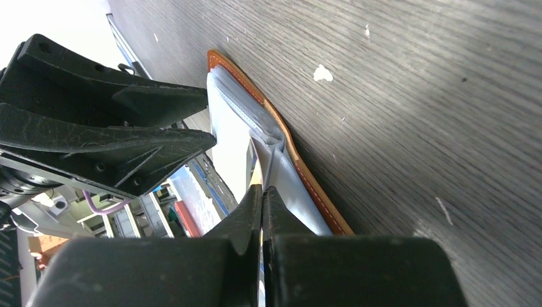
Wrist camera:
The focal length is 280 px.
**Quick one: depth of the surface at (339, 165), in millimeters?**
Approximately 124 mm.

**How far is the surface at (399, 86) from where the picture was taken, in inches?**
Depth: 3 in.

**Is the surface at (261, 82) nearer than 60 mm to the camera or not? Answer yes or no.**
no

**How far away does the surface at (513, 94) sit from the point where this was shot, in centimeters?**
6 cm from the camera.

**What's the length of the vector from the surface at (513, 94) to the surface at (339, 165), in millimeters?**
It's about 70 mm.

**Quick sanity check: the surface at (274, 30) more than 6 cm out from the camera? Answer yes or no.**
yes

